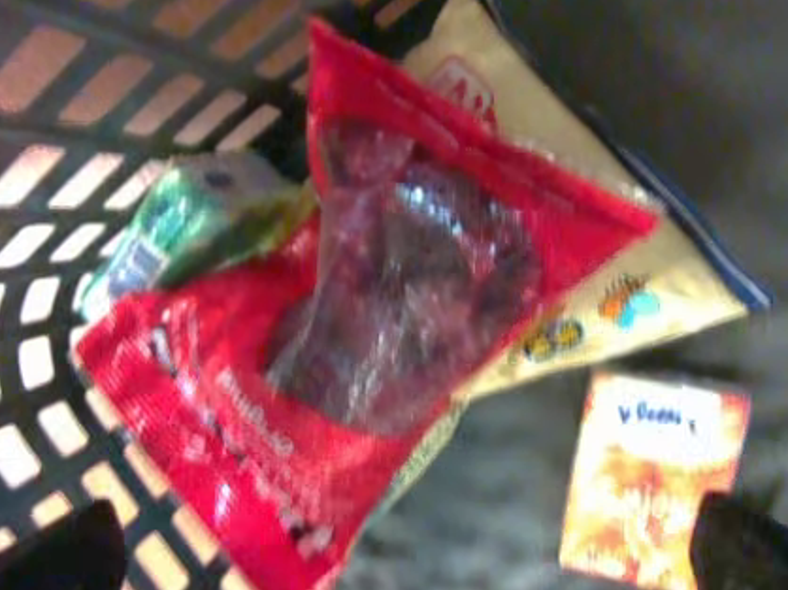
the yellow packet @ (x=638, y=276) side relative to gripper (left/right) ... right
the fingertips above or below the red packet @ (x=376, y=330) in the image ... below
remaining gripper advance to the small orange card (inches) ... 3.5
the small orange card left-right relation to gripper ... right
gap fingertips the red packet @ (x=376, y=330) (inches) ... 2.9
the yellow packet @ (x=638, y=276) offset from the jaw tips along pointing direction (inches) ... 3.5
